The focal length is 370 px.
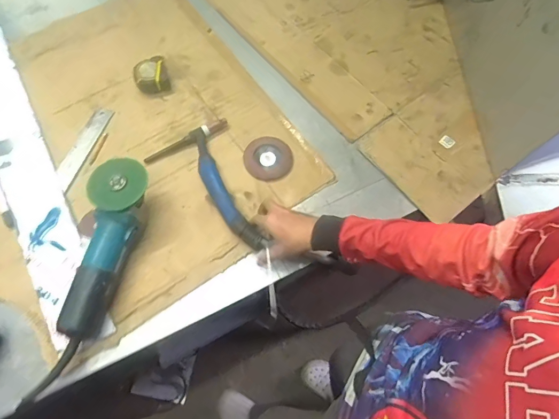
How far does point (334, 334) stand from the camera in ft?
4.48

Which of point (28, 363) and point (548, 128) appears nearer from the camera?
point (28, 363)

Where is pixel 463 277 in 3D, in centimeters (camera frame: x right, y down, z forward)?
(21.6, 7.9, 43.5)

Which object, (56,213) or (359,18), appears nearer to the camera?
(56,213)

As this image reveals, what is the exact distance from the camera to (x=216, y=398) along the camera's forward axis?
1297mm

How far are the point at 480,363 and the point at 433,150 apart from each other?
22.32 inches

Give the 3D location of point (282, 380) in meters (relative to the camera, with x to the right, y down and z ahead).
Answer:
(0.011, 0.616, 1.336)

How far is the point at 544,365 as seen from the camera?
0.669ft

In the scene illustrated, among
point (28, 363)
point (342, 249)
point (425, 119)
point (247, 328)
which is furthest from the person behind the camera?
point (247, 328)

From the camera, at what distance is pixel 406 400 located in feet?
1.06

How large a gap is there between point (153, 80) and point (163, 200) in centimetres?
26.3

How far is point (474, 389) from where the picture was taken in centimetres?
24.6

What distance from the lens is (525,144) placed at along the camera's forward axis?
959mm

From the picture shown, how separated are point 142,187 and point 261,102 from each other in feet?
1.06

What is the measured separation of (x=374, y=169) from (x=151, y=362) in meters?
1.04

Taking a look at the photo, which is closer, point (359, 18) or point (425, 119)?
point (425, 119)

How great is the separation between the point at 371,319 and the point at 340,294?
152 millimetres

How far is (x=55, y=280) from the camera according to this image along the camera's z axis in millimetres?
628

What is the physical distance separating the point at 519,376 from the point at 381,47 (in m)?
0.80

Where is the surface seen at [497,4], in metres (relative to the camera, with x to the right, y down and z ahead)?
(0.406, -0.382, 0.691)

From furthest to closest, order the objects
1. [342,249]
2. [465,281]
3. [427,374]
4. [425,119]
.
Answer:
1. [425,119]
2. [342,249]
3. [465,281]
4. [427,374]

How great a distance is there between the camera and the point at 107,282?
57.9cm

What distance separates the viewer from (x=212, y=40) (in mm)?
843
